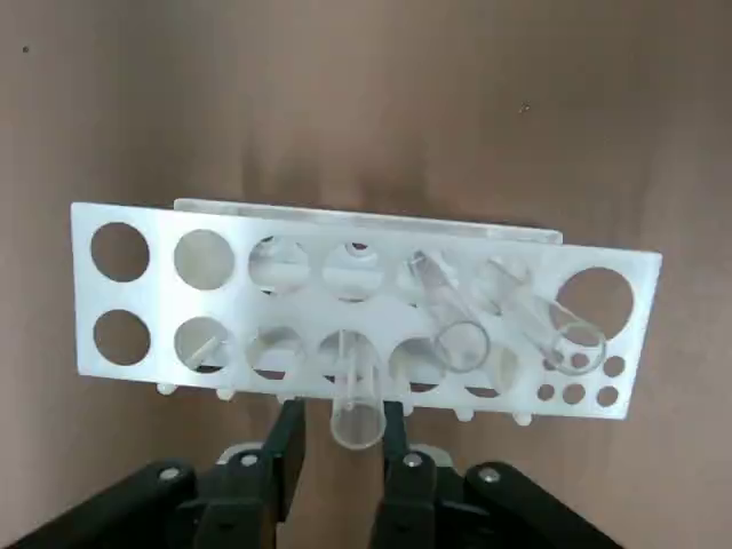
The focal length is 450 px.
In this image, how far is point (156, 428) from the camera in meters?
0.288

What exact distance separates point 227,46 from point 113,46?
0.063m

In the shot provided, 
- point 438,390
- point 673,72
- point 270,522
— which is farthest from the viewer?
point 673,72

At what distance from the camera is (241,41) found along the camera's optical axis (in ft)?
0.786

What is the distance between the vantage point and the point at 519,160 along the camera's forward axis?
25.0cm

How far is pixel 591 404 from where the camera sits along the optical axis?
17.7 centimetres

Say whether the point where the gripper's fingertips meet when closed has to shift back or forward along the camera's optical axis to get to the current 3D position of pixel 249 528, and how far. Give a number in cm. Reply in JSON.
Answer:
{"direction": "back", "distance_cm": 7.6}

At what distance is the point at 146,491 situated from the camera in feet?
0.315

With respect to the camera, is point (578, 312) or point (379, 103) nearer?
point (379, 103)

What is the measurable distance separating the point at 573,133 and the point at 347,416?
0.205 metres

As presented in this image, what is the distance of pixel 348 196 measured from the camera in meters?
0.256

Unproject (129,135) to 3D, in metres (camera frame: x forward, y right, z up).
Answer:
(0.251, -0.136, 0.083)

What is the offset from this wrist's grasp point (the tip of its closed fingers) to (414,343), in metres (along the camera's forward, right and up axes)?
(0.024, 0.027, 0.025)

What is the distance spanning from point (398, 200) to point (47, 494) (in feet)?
1.005

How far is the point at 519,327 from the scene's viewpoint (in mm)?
166

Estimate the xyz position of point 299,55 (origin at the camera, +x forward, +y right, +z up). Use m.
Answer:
(0.241, -0.038, 0.123)

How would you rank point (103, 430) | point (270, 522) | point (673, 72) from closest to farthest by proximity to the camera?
point (270, 522) → point (673, 72) → point (103, 430)

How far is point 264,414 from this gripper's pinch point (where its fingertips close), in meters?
0.146

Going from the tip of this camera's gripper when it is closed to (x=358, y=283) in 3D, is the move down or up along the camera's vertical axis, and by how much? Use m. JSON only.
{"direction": "up", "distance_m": 0.050}

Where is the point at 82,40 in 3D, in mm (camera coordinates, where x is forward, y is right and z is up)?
(241, -156, 132)

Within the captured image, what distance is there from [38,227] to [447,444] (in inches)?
11.26

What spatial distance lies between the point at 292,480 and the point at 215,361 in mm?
69

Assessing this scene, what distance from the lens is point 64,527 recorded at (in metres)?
0.085

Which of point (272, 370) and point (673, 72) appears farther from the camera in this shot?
point (673, 72)

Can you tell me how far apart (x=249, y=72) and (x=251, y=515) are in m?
0.229

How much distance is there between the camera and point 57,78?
24.5cm

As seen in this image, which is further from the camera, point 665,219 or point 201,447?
point 201,447
